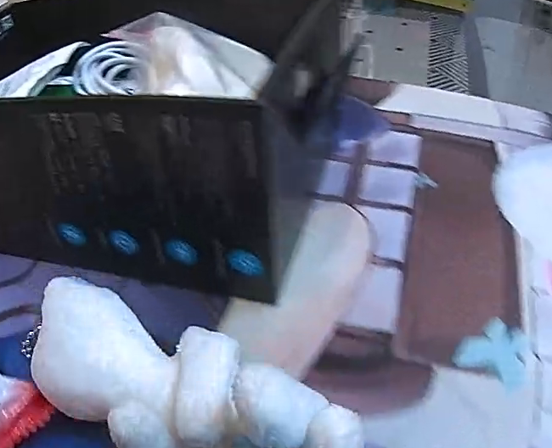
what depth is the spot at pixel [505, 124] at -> 10.2 in
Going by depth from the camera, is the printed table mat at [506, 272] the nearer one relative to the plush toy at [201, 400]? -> No
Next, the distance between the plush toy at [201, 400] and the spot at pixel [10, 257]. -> 5.4 in
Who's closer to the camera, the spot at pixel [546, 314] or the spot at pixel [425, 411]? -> The spot at pixel [425, 411]
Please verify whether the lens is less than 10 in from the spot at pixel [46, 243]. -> Yes
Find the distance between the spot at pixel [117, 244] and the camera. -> 6.8 in
